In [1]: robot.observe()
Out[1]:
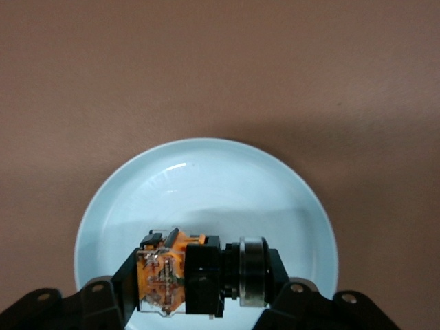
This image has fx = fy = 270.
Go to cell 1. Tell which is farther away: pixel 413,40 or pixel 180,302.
pixel 413,40
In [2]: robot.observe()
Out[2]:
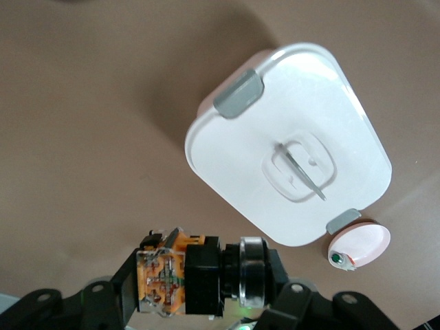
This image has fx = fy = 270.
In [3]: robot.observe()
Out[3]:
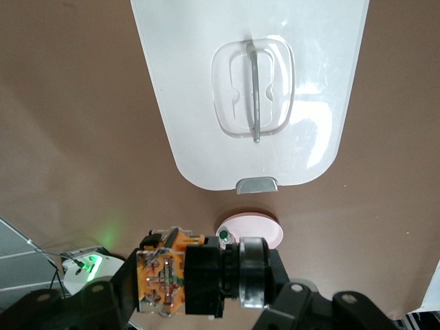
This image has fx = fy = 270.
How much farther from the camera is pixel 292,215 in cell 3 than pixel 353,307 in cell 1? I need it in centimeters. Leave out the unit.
60.5
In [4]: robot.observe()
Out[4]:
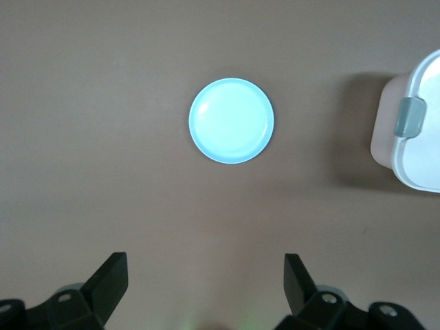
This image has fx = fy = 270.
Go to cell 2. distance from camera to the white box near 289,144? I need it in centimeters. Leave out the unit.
38.0
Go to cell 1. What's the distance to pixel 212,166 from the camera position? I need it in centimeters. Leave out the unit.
19.1
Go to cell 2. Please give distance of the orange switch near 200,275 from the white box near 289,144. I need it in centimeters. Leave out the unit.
28.8
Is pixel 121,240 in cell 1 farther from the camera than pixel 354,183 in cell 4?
no
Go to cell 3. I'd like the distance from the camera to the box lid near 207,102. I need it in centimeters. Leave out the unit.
33.0
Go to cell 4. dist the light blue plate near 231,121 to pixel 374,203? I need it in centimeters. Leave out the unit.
38.9
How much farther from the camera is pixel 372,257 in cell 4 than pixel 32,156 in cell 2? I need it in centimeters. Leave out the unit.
15.6
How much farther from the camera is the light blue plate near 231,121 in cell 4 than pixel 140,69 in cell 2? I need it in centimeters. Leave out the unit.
15.3
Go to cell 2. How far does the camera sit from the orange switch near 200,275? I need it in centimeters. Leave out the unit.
12.6
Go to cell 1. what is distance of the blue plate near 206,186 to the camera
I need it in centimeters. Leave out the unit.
19.5
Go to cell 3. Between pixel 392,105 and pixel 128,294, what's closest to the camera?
pixel 128,294
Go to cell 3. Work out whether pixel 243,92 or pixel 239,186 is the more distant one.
pixel 239,186
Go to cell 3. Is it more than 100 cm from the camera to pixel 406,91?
no
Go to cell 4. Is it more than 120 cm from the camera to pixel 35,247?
no
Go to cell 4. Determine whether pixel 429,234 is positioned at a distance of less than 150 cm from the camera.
yes
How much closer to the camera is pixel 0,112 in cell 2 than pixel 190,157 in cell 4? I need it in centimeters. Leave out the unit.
17.6
